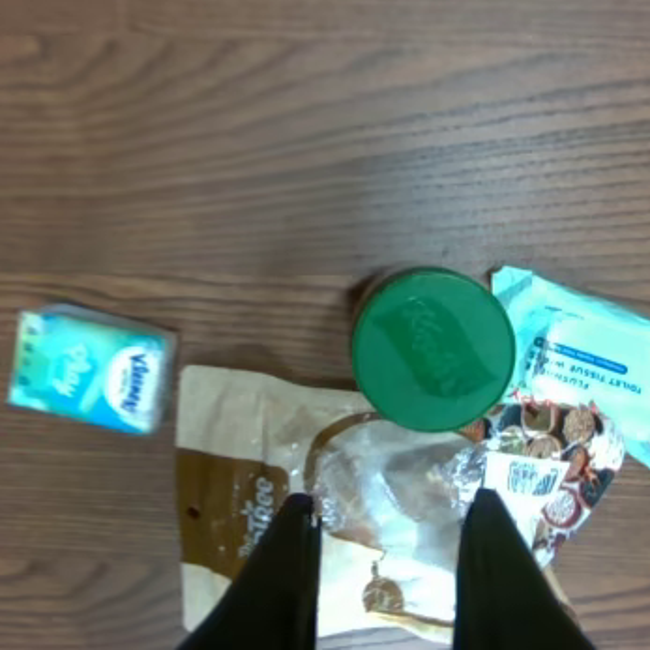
**How much is the width of the green lid?**
around 2.5 in

